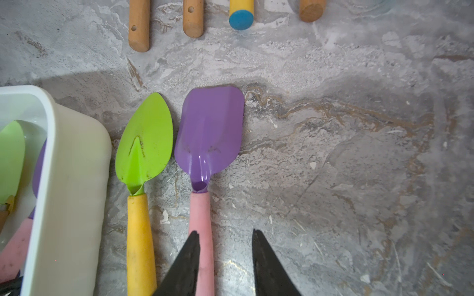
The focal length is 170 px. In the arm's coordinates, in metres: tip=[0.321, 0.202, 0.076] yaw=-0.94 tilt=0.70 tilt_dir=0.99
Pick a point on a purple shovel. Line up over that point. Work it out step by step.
Purple shovel: at (209, 134)
Where the gripper would land: (247, 217)
Error right in the picture ≈ -0.029 m
Error up in the picture ≈ 0.070 m
Picture right, in the arm's axes = (cos(yaw), sin(yaw)) = (cos(-0.94), sin(-0.94)) = (0.590, -0.808)
Picture up, in the arm's axes = (-sin(yaw), cos(yaw)) = (0.808, 0.590)
Move = error right · picture right + error up · picture up = -0.029 · (0.590, -0.808) + 0.070 · (0.808, 0.590) = (0.039, 0.065) m
New position = tip + move = (0.321, 0.202) + (0.039, 0.065) = (0.360, 0.267) m
Distance to move = √(0.039² + 0.065²) = 0.076 m
Lined up already (within 0.02 m)? 0.076 ≥ 0.02, so no
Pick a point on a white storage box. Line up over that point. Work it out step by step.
White storage box: at (66, 232)
Where the gripper would land: (247, 217)
Error right in the picture ≈ -0.150 m
Error up in the picture ≈ -0.013 m
Picture right, in the arm's axes = (cos(yaw), sin(yaw)) = (cos(-0.94), sin(-0.94)) = (0.590, -0.808)
Picture up, in the arm's axes = (-sin(yaw), cos(yaw)) = (0.808, 0.590)
Move = error right · picture right + error up · picture up = -0.150 · (0.590, -0.808) + (-0.013) · (0.808, 0.590) = (-0.099, 0.114) m
New position = tip + move = (0.321, 0.202) + (-0.099, 0.114) = (0.222, 0.316) m
Distance to move = √((-0.099)² + 0.114²) = 0.151 m
Lined up already (within 0.02 m)? 0.151 ≥ 0.02, so no
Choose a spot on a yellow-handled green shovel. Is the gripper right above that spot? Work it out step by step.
Yellow-handled green shovel: at (145, 146)
Where the gripper would land: (247, 217)
Error right in the picture ≈ -0.097 m
Error up in the picture ≈ 0.062 m
Picture right, in the arm's axes = (cos(yaw), sin(yaw)) = (cos(-0.94), sin(-0.94)) = (0.590, -0.808)
Picture up, in the arm's axes = (-sin(yaw), cos(yaw)) = (0.808, 0.590)
Move = error right · picture right + error up · picture up = -0.097 · (0.590, -0.808) + 0.062 · (0.808, 0.590) = (-0.007, 0.115) m
New position = tip + move = (0.321, 0.202) + (-0.007, 0.115) = (0.314, 0.317) m
Distance to move = √((-0.007)² + 0.115²) = 0.115 m
Lined up (within 0.02 m)? 0.115 ≥ 0.02, so no
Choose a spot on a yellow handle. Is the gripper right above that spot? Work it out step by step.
Yellow handle: at (140, 253)
Where the gripper would land: (247, 217)
Error right in the picture ≈ -0.093 m
Error up in the picture ≈ -0.030 m
Picture right, in the arm's axes = (cos(yaw), sin(yaw)) = (cos(-0.94), sin(-0.94)) = (0.590, -0.808)
Picture up, in the arm's axes = (-sin(yaw), cos(yaw)) = (0.808, 0.590)
Move = error right · picture right + error up · picture up = -0.093 · (0.590, -0.808) + (-0.030) · (0.808, 0.590) = (-0.079, 0.057) m
New position = tip + move = (0.321, 0.202) + (-0.079, 0.057) = (0.242, 0.259) m
Distance to move = √((-0.079)² + 0.057²) = 0.097 m
Lined up (within 0.02 m)? 0.097 ≥ 0.02, so no
